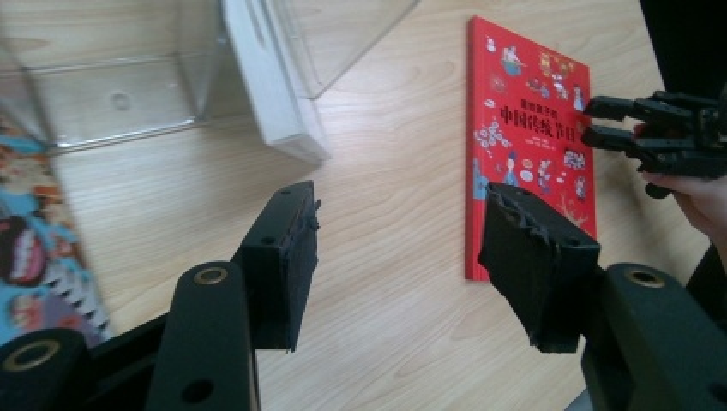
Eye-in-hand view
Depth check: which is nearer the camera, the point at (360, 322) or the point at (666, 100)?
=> The point at (360, 322)
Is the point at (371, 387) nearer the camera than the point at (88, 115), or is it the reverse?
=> The point at (88, 115)
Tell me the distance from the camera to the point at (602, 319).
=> 68mm
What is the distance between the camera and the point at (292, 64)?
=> 152mm
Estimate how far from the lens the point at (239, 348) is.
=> 53mm
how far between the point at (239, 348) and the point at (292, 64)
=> 127mm
